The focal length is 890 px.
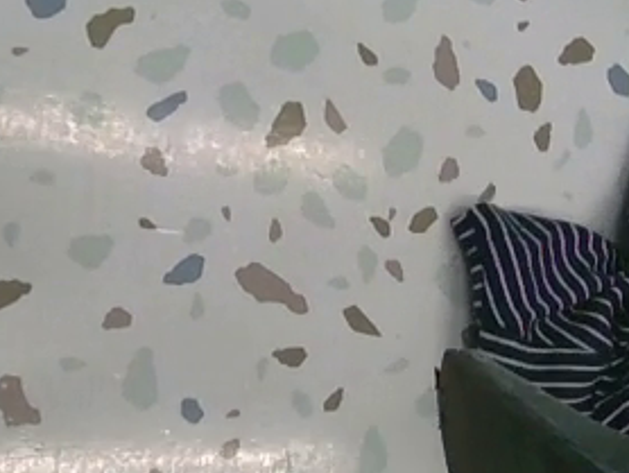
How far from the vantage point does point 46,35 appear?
28.5 centimetres

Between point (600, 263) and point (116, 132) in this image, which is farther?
point (600, 263)

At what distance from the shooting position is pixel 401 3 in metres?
0.345

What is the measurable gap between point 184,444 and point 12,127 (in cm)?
12.4

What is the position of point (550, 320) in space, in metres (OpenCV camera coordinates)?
(0.093, 0.033, 0.362)

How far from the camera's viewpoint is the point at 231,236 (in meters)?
0.315

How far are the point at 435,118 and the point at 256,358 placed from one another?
11.8 centimetres

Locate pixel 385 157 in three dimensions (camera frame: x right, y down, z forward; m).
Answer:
(0.027, -0.031, 0.343)

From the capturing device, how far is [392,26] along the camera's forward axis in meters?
0.344

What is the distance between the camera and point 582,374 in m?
0.369

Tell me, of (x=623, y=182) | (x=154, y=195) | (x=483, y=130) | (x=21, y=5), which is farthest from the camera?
(x=623, y=182)

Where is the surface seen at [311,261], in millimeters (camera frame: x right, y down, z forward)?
(-2, 9, 329)

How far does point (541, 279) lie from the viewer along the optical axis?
36.2 cm

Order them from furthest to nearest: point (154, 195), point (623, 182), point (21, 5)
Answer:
point (623, 182) → point (154, 195) → point (21, 5)

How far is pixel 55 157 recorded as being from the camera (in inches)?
11.30

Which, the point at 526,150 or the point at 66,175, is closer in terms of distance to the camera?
the point at 66,175

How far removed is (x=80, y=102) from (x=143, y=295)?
69 millimetres

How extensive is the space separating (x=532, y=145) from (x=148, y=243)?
168mm

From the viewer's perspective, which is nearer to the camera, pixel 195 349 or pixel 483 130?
pixel 195 349

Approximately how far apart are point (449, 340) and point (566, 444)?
25.6cm

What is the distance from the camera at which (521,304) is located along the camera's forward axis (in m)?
0.356

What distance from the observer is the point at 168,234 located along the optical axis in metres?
0.305

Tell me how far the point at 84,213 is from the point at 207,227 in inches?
1.73
